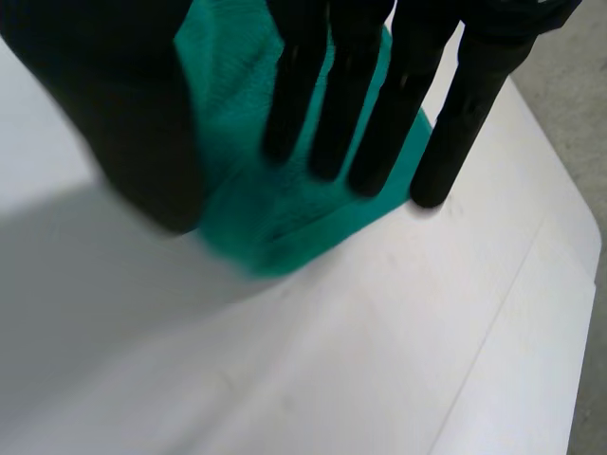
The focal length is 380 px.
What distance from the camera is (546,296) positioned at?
394 mm

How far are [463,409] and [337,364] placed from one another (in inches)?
4.53

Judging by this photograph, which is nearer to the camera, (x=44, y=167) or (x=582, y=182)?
(x=44, y=167)

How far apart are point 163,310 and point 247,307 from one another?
0.043m

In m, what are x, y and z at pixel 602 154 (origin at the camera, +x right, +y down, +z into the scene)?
(0.469, -0.109, 0.573)

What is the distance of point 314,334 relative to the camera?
0.213m

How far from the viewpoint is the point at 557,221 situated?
0.492 meters

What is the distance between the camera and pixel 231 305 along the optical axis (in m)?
0.192

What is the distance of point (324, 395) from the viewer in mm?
204

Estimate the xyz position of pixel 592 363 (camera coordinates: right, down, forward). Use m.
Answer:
(0.571, 0.273, 0.724)

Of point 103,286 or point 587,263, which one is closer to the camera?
point 103,286

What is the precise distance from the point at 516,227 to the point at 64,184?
16.51 inches

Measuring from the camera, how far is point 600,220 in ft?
2.005

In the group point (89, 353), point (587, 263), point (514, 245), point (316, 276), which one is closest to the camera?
point (89, 353)

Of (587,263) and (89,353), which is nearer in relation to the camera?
(89,353)

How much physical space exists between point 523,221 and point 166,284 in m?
0.405

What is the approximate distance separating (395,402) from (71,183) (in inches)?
8.45

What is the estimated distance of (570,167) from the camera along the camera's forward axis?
0.607m

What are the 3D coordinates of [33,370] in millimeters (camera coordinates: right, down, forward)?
(-102, 56, 141)

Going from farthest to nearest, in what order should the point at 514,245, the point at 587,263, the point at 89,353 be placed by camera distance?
the point at 587,263 → the point at 514,245 → the point at 89,353

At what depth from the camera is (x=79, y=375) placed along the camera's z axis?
14.8 cm

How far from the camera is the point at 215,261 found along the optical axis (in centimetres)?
19.3

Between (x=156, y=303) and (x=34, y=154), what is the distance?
0.274 ft
